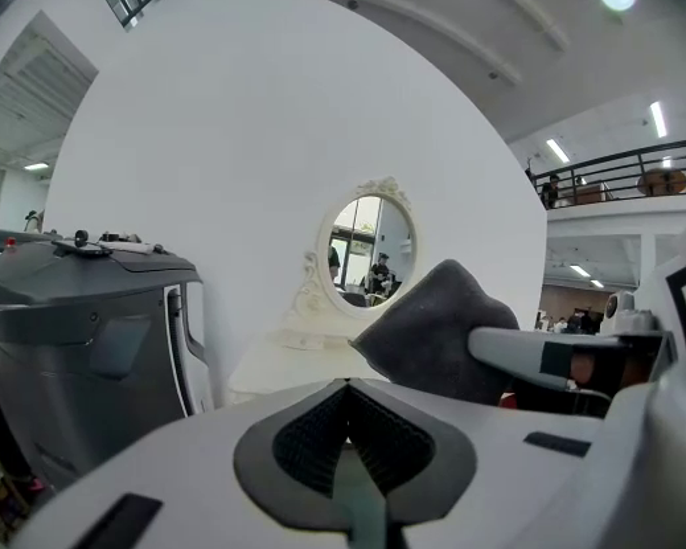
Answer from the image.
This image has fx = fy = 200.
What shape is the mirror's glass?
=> The mirror's glass is oval.
For the surface at [406, 191] and the surface at [316, 352], how much farther from the camera is the first? Use centimeters. No need to be exact.
=> About 19 centimetres.
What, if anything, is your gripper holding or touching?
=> a dark grey cloth
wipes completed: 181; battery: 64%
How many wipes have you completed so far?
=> I have completed 181 wipes.
Report the depth value at the surface at [346, 184]. Use centimeters. No need to be exact.
=> About 92 centimetres.
Let me know the depth of the cloth at [442, 334]. Use centimeters. No need to be exact.
=> About 16 centimetres.
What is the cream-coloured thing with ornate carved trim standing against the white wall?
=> It is a dressing table with a mirror.
Assess if the surface at [385, 180] is at a larger distance from the camera than the spot at [280, 364]. Answer yes or no.
=> Yes.
